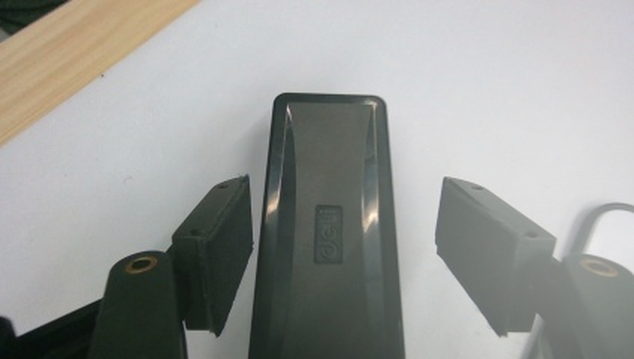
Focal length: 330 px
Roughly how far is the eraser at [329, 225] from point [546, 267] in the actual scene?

approx. 0.069 m

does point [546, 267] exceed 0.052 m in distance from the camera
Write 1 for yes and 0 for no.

1

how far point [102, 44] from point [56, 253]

approx. 0.140 m

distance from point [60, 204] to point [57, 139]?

approx. 0.037 m

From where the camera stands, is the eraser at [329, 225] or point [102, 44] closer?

the eraser at [329, 225]

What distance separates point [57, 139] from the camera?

approx. 0.167 m

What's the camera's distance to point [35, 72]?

approx. 0.203 m

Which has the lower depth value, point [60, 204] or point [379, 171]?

point [379, 171]

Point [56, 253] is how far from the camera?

approx. 0.144 m

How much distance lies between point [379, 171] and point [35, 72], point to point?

approx. 0.225 m

